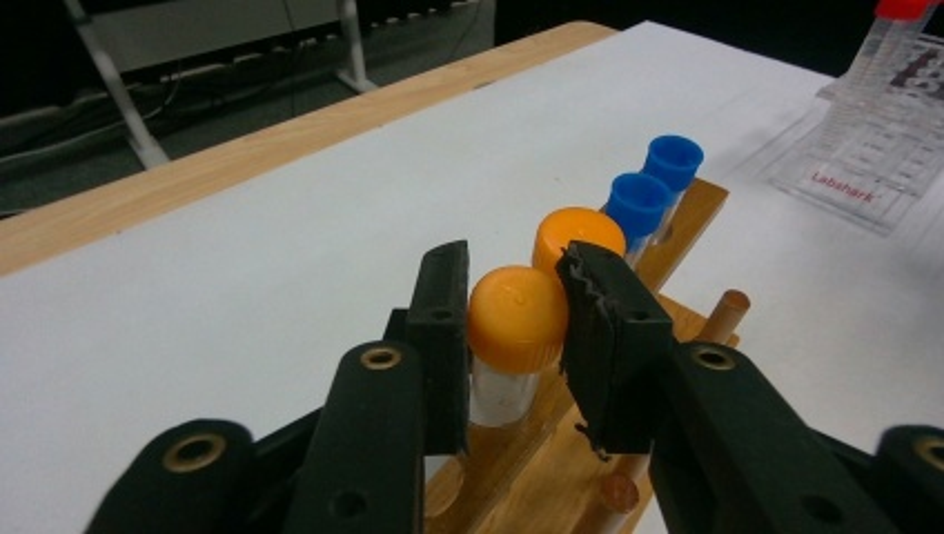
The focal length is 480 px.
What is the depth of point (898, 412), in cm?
22.1
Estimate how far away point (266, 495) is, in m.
0.062
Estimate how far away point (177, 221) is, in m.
0.307
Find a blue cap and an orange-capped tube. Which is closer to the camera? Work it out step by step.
Blue cap: at (677, 156), depth: about 15.0 cm
Orange-capped tube: at (575, 223), depth: about 10.0 cm
Depths: 10.0 < 15.0
Closer: orange-capped tube
